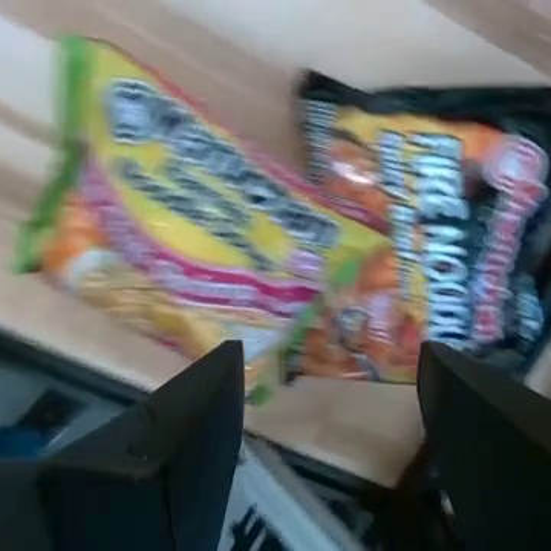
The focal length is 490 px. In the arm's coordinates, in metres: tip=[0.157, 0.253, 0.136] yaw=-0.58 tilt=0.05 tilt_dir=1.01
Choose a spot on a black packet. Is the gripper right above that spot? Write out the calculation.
Black packet: pixel (443, 175)
Where the gripper would land: (314, 257)
Gap right in the picture ~ 0.055 m
Gap up in the picture ~ 0.030 m
Picture right, in the arm's axes = (cos(yaw), sin(yaw)) = (cos(-0.58), sin(-0.58)) = (0.836, -0.548)
Picture up, in the arm's axes = (-sin(yaw), cos(yaw)) = (0.548, 0.836)
Move = gap right * picture right + gap up * picture up = 0.055 * (0.836, -0.548) + 0.030 * (0.548, 0.836) = (0.062, -0.005) m
Goal = tip + move = (0.157, 0.253) + (0.062, -0.005) = (0.219, 0.248) m
Distance to move = sqrt(0.062**2 + (-0.005)**2) = 0.062 m
Lined up (within 0.02 m)? 0.062 >= 0.02, so no
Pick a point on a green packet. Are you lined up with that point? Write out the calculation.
Green packet: pixel (181, 207)
Where the gripper would land: (314, 257)
Gap right in the picture ~ -0.051 m
Gap up in the picture ~ 0.021 m
Picture right, in the arm's axes = (cos(yaw), sin(yaw)) = (cos(-0.58), sin(-0.58)) = (0.836, -0.548)
Picture up, in the arm's axes = (-sin(yaw), cos(yaw)) = (0.548, 0.836)
Move = gap right * picture right + gap up * picture up = -0.051 * (0.836, -0.548) + 0.021 * (0.548, 0.836) = (-0.031, 0.046) m
Goal = tip + move = (0.157, 0.253) + (-0.031, 0.046) = (0.126, 0.299) m
Distance to move = sqrt((-0.031)**2 + 0.046**2) = 0.055 m
Lined up (within 0.02 m)? 0.055 >= 0.02, so no
